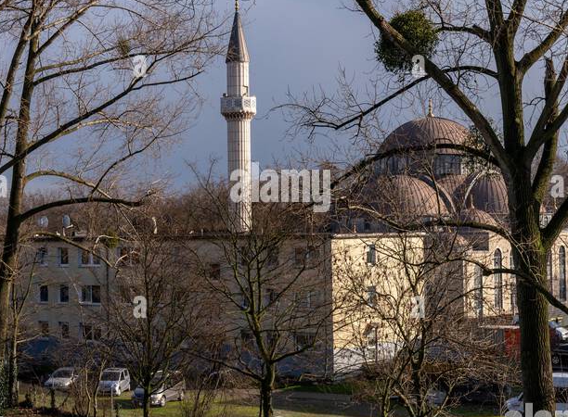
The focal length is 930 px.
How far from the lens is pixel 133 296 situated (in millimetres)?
29999

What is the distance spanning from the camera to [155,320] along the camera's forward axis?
30.8m

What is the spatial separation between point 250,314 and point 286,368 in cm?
1783

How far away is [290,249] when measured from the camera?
26262mm

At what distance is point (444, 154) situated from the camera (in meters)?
12.0

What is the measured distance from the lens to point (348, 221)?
544 inches

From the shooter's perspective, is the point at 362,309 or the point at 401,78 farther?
the point at 362,309

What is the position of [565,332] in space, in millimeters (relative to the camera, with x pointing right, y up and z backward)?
(15542, -6847, -51193)

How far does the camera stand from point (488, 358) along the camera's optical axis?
851 inches

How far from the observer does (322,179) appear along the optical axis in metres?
11.0

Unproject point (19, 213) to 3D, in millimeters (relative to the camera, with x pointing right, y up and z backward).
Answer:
(-6285, -126, -22025)

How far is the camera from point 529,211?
10114 mm

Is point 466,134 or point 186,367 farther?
point 186,367

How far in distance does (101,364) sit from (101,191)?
406 inches

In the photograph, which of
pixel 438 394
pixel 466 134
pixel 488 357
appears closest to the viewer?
pixel 466 134

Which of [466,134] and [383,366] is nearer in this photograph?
[466,134]

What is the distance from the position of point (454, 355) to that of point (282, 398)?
17.9 m

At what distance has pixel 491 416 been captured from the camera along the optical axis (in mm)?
34478

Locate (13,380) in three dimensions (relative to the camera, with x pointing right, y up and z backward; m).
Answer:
(-9.51, -6.06, -32.51)

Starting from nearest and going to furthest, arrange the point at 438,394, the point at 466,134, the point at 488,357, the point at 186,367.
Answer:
1. the point at 466,134
2. the point at 488,357
3. the point at 186,367
4. the point at 438,394

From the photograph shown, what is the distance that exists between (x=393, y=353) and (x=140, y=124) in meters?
9.19

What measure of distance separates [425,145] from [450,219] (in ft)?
3.02

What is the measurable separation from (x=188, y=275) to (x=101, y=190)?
28.0ft
